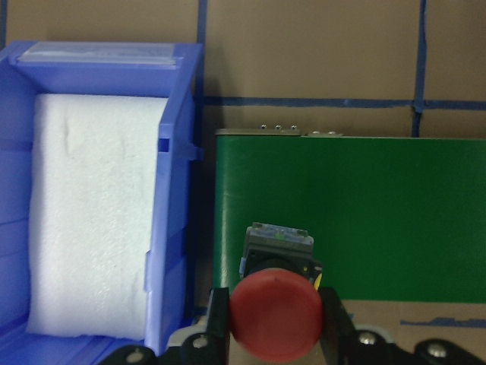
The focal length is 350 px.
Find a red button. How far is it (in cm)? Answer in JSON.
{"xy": [276, 306], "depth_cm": 13.7}
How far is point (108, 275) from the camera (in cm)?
37.7
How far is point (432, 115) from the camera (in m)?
0.387
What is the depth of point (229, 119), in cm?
39.9
